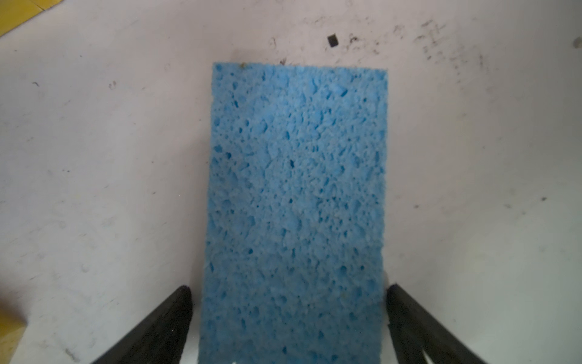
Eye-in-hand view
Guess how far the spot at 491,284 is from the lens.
98 mm
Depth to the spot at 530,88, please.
99 mm
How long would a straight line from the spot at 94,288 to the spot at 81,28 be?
120 mm
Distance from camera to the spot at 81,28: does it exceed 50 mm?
yes
